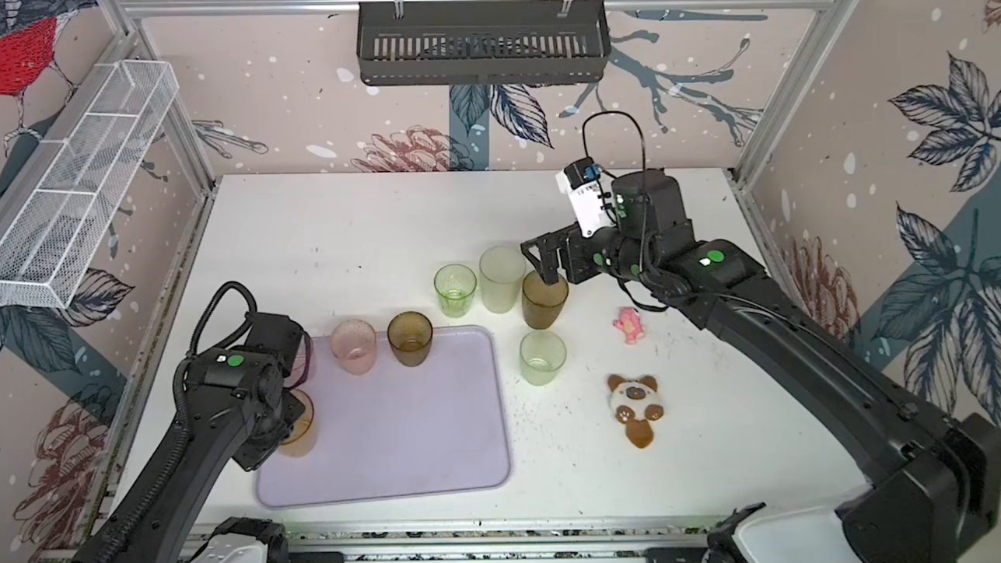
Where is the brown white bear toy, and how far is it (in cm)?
(637, 403), 87.6 cm
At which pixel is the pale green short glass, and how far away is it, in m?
(541, 353), 0.941 m
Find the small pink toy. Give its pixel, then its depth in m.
(628, 320), 0.975 m
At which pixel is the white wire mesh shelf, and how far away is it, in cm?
(57, 225), 74.4 cm
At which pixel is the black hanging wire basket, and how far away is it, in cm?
(399, 42), 95.3 cm
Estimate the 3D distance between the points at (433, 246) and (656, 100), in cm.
53.6
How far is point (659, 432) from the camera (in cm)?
87.0
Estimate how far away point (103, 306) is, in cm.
92.7
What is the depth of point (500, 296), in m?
0.983
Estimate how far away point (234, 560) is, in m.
0.590
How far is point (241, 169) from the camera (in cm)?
125.3
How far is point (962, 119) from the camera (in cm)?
71.9
